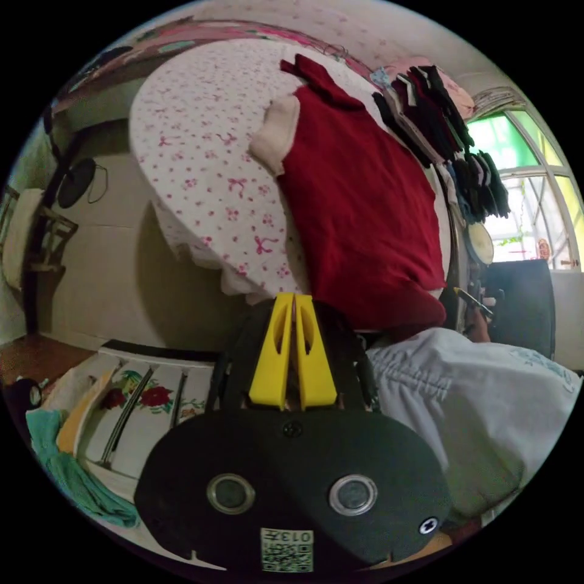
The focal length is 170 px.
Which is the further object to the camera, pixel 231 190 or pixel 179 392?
pixel 179 392

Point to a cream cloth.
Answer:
(274, 134)

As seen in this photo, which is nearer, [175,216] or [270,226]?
[175,216]

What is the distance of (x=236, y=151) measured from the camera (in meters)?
0.192

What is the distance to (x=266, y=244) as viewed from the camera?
22.1cm

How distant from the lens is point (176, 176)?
0.160 metres

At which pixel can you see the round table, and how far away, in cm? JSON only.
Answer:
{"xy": [201, 157], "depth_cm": 17.1}

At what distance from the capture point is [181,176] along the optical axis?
163 millimetres

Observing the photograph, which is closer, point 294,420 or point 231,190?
point 294,420

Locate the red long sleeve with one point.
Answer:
[365,201]

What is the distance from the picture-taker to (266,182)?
21.7cm

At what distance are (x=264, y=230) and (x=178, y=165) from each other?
6.21 inches

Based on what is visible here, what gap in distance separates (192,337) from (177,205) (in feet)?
2.961

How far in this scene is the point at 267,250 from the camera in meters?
0.223

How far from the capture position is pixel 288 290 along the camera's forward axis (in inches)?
9.33

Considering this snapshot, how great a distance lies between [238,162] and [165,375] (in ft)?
2.177

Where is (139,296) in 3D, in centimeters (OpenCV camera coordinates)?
(-83.7, 0.1, 70.4)

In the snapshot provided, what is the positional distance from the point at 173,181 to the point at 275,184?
5.71 inches

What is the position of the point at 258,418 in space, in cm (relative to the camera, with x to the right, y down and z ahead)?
(-1.2, 4.1, 4.8)

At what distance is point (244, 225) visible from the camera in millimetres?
207
